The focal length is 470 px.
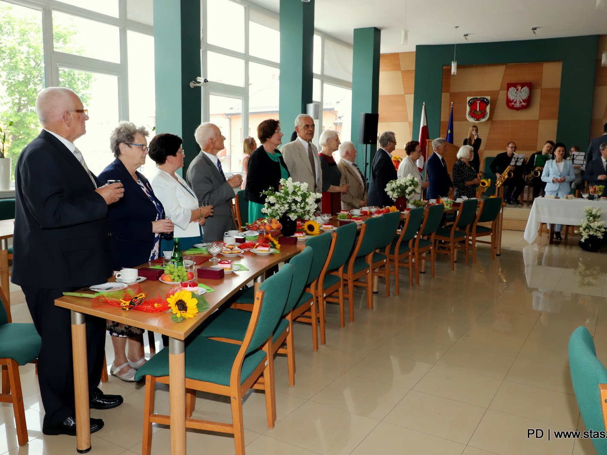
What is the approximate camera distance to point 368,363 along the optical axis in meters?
3.56

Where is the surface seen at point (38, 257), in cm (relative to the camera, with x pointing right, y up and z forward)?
(-131, -15, 238)

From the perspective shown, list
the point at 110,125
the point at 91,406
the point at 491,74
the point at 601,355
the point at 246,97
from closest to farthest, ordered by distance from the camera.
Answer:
1. the point at 91,406
2. the point at 601,355
3. the point at 110,125
4. the point at 246,97
5. the point at 491,74

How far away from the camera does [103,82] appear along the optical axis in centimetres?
755

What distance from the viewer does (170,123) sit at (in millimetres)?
6765

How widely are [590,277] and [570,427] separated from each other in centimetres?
422

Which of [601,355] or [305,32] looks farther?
[305,32]

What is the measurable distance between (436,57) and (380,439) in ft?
41.4

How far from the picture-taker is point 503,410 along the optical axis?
2.90 m

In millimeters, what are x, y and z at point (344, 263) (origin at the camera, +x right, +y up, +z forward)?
(354, -312, 4067)

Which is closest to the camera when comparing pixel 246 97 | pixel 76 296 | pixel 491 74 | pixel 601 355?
pixel 76 296

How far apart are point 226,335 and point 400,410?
118 centimetres

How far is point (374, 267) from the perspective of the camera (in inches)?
189

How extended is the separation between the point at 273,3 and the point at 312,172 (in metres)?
6.14

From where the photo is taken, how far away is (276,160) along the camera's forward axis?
4.91 m

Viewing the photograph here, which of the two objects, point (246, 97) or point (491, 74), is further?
point (491, 74)

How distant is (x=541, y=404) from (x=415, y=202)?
3.58 meters

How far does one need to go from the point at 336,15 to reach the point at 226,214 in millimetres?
7992

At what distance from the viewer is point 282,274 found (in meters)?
2.29

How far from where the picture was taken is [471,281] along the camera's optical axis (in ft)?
19.4

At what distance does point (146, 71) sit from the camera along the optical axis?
8.12m

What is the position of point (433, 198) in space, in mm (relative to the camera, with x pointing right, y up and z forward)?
(2068, 454, 7458)

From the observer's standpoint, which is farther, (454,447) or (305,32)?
(305,32)
